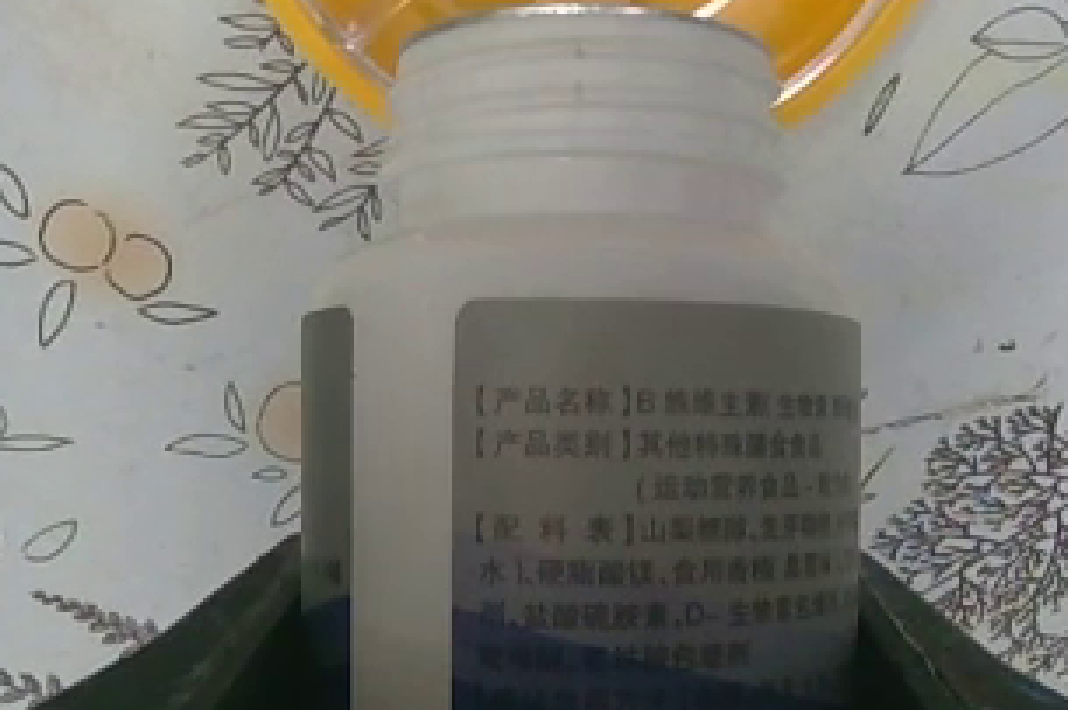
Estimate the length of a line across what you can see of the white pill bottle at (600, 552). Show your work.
True size ≈ 4.6 cm
Endpoints: (306, 552), (856, 552)
Apparent size = 856 - 306 = 550 px
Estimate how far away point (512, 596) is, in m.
0.102
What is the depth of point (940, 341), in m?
0.181
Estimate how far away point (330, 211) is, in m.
0.167
